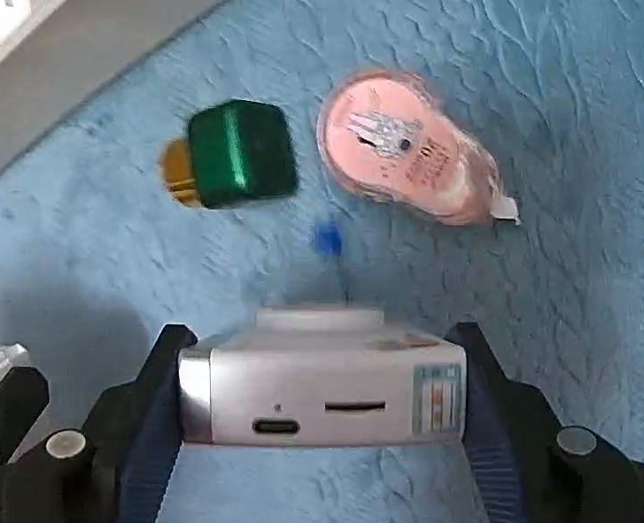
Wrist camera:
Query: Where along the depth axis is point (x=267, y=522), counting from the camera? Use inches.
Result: 9.9 in.
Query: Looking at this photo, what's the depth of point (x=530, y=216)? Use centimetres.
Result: 18.7 cm.
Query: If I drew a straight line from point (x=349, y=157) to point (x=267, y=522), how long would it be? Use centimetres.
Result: 18.2 cm.
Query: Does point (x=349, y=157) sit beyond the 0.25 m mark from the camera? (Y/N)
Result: N.
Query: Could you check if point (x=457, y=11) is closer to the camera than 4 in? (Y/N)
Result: N.
